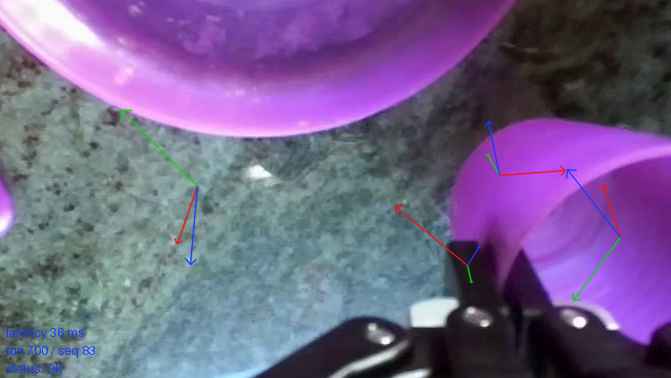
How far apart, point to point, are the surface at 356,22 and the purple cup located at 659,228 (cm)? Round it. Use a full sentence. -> A string stretched from the surface at 356,22 to the purple cup located at 659,228 would measure 11 centimeters.
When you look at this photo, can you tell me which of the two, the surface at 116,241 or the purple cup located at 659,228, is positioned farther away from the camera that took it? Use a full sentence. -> For the surface at 116,241 versus the purple cup located at 659,228, the deeper object is the surface at 116,241.
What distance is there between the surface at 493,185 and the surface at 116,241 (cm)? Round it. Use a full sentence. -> As the crow flies, the surface at 493,185 to the surface at 116,241 is 13 centimeters.
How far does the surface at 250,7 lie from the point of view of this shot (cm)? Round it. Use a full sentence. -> From where the picture was taken, the surface at 250,7 is about 22 centimeters away.
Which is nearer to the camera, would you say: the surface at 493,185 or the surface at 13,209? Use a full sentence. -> Comparing the surface at 493,185 and the surface at 13,209, the smaller distance from the camera belongs to the surface at 493,185.
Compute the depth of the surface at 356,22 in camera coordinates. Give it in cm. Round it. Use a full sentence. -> The distance between the camera and the surface at 356,22 comes out to 23 centimeters.
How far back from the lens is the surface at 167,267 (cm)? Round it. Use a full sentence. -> Relative to the camera, the surface at 167,267 sits at a depth of 25 centimeters.
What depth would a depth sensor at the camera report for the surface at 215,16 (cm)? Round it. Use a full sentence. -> The z-distance from the camera to the surface at 215,16 is 22 centimeters.
